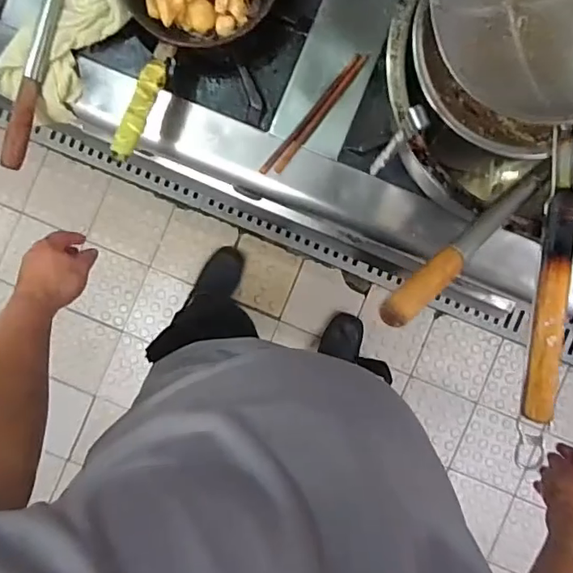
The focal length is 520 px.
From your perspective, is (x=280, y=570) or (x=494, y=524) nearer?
(x=280, y=570)

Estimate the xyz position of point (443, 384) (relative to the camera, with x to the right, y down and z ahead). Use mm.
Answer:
(454, 285, 1516)

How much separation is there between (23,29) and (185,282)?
89.1cm

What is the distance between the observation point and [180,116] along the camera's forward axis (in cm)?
75.3

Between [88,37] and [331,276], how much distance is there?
947 millimetres

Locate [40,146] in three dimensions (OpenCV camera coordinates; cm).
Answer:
(-72.1, -41.0, 153.4)

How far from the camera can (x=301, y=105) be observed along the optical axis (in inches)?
28.23

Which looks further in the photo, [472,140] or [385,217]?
[385,217]

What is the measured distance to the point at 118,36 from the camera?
718 mm

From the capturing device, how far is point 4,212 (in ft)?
4.933

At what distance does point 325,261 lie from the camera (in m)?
1.509

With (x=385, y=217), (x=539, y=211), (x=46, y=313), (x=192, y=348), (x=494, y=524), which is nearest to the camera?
(x=539, y=211)

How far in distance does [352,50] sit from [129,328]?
3.542 ft

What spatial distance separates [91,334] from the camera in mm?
1533

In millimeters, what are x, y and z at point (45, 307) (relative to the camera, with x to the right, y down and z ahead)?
(-272, 23, 590)

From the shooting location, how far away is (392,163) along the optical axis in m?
0.677

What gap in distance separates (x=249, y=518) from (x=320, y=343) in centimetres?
126.2

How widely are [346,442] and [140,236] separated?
1330 mm

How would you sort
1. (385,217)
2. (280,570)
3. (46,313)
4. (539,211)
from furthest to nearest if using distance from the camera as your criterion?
1. (385,217)
2. (46,313)
3. (539,211)
4. (280,570)

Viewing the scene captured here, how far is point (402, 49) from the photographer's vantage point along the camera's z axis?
526 mm

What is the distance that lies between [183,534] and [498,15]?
0.565 metres

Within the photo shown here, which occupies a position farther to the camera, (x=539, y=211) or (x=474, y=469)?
(x=474, y=469)

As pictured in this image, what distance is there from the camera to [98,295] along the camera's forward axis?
1541mm
